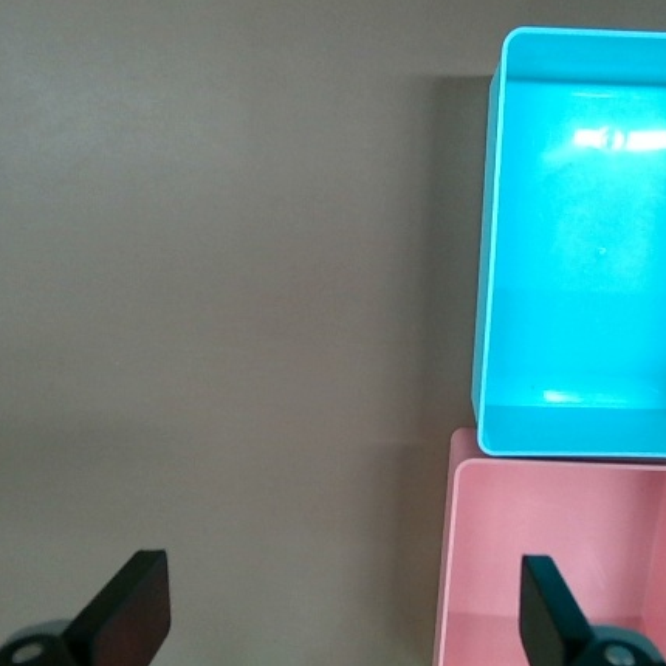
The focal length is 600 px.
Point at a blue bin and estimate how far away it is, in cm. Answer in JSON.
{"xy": [652, 157], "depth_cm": 53.0}
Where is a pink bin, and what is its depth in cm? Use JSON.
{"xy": [635, 536], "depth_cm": 61.0}
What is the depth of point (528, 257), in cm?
54.9
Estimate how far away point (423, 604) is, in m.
0.627
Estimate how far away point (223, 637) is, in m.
0.631
